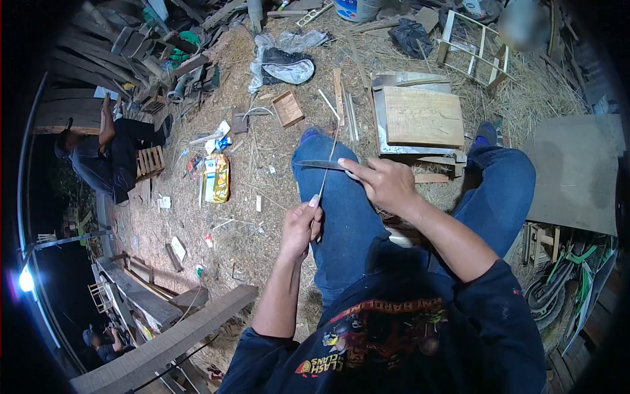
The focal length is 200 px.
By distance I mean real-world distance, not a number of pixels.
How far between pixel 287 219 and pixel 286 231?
0.88 inches

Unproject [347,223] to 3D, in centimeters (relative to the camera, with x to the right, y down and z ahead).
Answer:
(4.9, 4.2, 40.0)

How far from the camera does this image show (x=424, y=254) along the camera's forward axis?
1.462 feet

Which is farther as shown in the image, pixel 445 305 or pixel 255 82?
pixel 255 82

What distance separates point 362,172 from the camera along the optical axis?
357mm

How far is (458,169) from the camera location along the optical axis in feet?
2.372

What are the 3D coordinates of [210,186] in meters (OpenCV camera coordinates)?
(-0.662, -0.095, 1.061)

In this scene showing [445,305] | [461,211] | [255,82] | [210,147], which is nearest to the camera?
[445,305]

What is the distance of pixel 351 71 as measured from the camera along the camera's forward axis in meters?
0.809

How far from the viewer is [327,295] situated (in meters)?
0.483

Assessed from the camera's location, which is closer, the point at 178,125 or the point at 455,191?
the point at 455,191

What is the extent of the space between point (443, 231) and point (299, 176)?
0.305 meters

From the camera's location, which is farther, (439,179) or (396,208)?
(439,179)

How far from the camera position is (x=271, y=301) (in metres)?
0.363

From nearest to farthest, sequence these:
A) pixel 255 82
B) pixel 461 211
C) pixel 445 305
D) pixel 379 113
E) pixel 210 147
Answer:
pixel 445 305
pixel 461 211
pixel 379 113
pixel 255 82
pixel 210 147

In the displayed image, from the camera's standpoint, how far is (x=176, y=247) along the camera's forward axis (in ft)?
4.013

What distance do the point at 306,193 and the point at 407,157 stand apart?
49.6 centimetres

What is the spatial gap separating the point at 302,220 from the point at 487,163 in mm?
519

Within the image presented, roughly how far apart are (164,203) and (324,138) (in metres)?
1.520

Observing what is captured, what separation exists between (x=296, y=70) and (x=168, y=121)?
1.144 meters

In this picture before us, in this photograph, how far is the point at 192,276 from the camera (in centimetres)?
118.0

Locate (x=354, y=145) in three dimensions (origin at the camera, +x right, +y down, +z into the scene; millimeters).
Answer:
(138, -251, 863)

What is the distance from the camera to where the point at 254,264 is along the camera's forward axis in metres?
1.007
